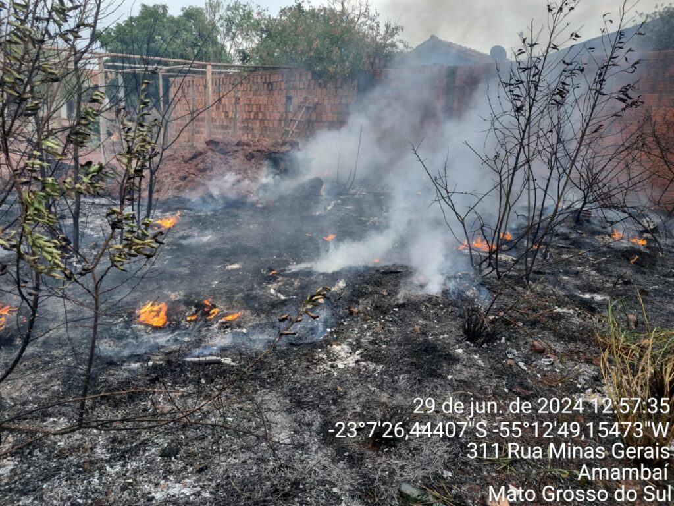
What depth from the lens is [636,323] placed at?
4.64 metres

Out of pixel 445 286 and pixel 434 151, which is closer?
pixel 445 286

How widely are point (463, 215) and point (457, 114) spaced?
445 centimetres

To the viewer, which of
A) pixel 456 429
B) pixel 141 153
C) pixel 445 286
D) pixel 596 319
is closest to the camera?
pixel 141 153

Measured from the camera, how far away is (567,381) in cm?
376

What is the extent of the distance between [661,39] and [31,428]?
59.4ft

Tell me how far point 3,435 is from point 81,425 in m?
1.30

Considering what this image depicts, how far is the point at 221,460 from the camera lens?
2.91 m

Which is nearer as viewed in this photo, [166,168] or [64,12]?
[64,12]

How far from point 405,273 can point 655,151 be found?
667 cm

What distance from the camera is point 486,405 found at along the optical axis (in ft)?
11.4

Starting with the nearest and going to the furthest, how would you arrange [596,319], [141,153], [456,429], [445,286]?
[141,153] → [456,429] → [596,319] → [445,286]

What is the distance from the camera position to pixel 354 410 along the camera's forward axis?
342 cm

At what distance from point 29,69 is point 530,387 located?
4124mm

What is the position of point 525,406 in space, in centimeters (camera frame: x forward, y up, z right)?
(349, -123, 152)

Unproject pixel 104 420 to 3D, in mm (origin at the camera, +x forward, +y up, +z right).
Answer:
(2221, -857, -1187)

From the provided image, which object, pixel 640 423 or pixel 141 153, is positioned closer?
pixel 141 153

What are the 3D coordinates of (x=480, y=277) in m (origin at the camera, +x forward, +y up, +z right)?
(5.78, -0.33, 1.92)

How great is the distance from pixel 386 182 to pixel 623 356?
31.2ft

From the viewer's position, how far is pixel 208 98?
15.3 m

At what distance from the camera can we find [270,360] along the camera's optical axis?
411cm

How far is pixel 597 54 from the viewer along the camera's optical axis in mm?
10445

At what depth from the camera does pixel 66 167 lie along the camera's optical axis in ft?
44.4
